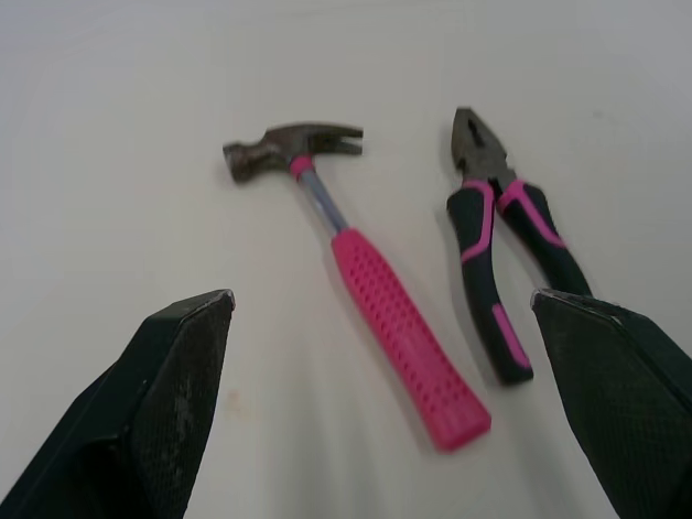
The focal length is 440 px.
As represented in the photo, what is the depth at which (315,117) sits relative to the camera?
25.5cm

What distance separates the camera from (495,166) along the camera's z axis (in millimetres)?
221

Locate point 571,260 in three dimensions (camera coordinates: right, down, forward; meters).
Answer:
(0.100, 0.001, 0.192)

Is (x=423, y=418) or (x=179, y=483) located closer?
(x=179, y=483)

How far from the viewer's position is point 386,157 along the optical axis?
0.24 meters

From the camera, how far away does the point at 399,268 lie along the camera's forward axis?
8.05 inches

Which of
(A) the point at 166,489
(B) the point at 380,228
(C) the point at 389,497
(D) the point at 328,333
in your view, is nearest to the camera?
(A) the point at 166,489

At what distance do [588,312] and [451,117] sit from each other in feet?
0.65

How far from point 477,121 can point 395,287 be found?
11.5 cm

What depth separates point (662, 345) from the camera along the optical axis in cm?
6.7

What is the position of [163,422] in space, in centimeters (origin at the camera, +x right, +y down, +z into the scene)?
(-2.7, 2.4, 6.5)

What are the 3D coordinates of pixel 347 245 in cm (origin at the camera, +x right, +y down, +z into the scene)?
(0.1, -0.6, 19.9)

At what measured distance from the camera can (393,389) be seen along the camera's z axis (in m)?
0.17

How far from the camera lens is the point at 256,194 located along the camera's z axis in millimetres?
225

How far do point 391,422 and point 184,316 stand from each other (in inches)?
4.60

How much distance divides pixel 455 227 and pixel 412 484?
0.11m

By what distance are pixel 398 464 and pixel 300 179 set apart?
140mm

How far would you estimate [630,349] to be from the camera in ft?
0.23

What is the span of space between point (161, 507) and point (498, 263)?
6.98 inches

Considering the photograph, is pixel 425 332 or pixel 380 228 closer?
pixel 425 332

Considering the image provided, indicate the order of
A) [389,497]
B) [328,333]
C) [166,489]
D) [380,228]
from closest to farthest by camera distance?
1. [166,489]
2. [389,497]
3. [328,333]
4. [380,228]

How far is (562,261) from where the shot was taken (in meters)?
0.19

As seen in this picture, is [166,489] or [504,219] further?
[504,219]
